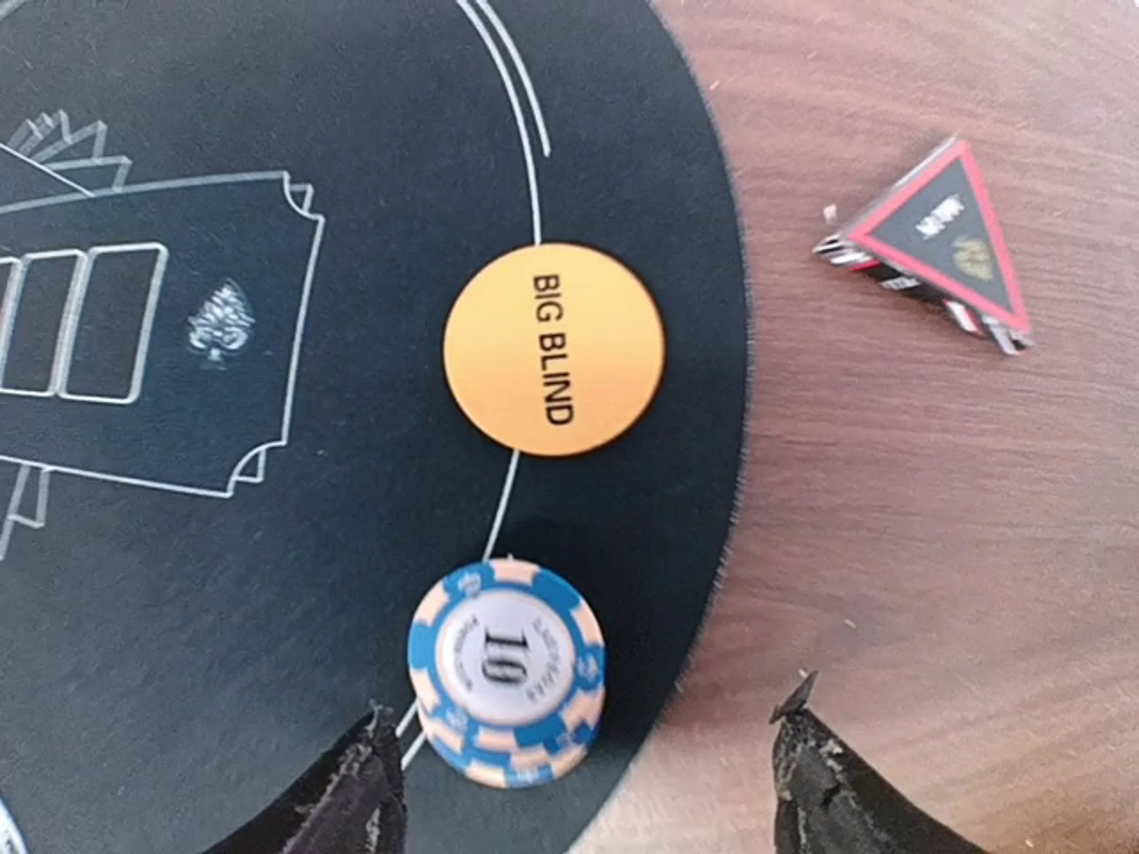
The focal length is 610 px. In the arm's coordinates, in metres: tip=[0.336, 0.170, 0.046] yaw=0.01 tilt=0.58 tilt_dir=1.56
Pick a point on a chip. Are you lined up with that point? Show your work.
Chip: pixel (504, 641)
Going straight down, the gripper lands at: (586, 710)
Error right in the image ≈ -0.016 m
Error up in the image ≈ 0.015 m
Image right, in the arm's axes = (cos(yaw), sin(yaw)) = (cos(0.01), sin(0.01)) = (1.000, 0.010)
Image up, in the arm's axes = (-sin(yaw), cos(yaw)) = (-0.010, 1.000)
Move = error right × image right + error up × image up = -0.016 × (1.000, 0.010) + 0.015 × (-0.010, 1.000) = (-0.016, 0.015) m
Goal = tip + move = (0.336, 0.170) + (-0.016, 0.015) = (0.320, 0.185) m
Distance to move = √((-0.016)² + 0.015²) = 0.022 m
Lined up (within 0.02 m)? 0.022 ≥ 0.02, so no
